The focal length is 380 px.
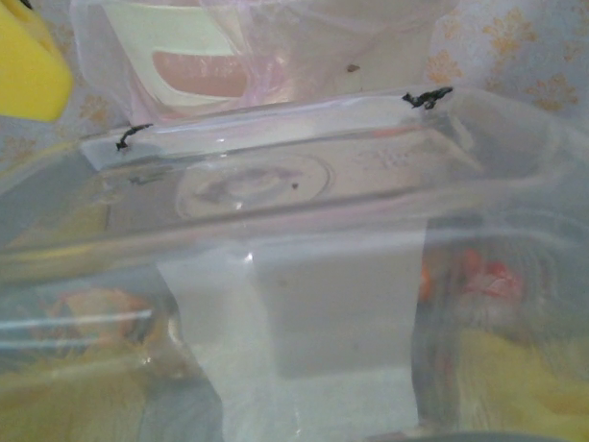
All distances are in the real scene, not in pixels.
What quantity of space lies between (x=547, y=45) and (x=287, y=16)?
15.32 inches

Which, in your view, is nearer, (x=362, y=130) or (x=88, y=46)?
(x=362, y=130)

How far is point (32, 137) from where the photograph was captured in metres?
0.62

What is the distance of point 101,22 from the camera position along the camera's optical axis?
24.2cm

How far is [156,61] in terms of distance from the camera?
23.8 centimetres

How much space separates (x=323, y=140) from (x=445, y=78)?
425mm

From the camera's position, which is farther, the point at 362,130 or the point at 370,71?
the point at 370,71

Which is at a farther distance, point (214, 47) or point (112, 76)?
point (112, 76)

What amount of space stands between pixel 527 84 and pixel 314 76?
0.38 m

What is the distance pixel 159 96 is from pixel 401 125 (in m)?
0.17

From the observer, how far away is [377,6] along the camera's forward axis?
0.20m

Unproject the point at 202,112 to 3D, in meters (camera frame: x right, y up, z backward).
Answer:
(-0.062, 0.073, -0.252)

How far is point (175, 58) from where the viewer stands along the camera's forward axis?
226 mm

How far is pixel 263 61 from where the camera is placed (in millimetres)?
206

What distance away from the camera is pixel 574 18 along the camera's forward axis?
391 millimetres

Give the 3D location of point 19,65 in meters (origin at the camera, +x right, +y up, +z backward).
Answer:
(-0.078, 0.044, -0.106)

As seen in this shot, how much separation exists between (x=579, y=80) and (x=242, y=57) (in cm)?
42.8

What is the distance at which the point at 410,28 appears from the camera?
0.23 metres

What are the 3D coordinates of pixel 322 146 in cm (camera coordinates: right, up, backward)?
(1.4, 3.7, -18.4)

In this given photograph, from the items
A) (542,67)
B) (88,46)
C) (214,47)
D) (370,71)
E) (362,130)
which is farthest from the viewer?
(542,67)

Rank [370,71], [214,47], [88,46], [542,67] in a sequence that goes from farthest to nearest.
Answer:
[542,67], [88,46], [370,71], [214,47]

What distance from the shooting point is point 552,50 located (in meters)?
0.42

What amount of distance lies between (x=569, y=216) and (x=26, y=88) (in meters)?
0.17
